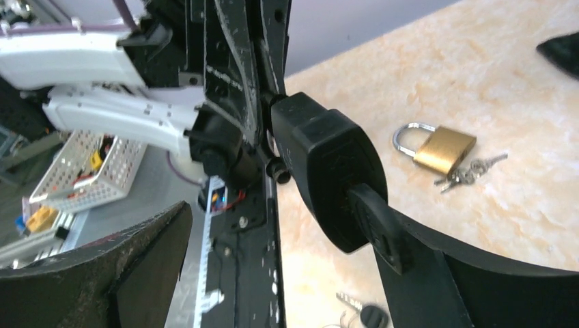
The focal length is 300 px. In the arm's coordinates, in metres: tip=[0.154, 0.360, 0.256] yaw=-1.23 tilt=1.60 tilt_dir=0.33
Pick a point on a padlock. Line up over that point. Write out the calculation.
Padlock: at (447, 146)
Spot straight below the gripper: (371, 323)
Gap right in the image ≈ 0.139 m
Gap up in the image ≈ 0.189 m
Image right, in the arm's axes = (cos(yaw), sin(yaw)) = (cos(-1.23), sin(-1.23)) = (0.334, -0.942)
Image up, in the arm's axes = (-sin(yaw), cos(yaw)) = (0.942, 0.334)
Move = gap right × image right + gap up × image up = 0.139 × (0.334, -0.942) + 0.189 × (0.942, 0.334) = (0.224, -0.068) m
Goal = tip + move = (0.154, 0.360) + (0.224, -0.068) = (0.378, 0.292) m
Distance to move = √(0.224² + (-0.068)²) = 0.234 m
Lined up already (within 0.02 m)? 0.234 ≥ 0.02, so no
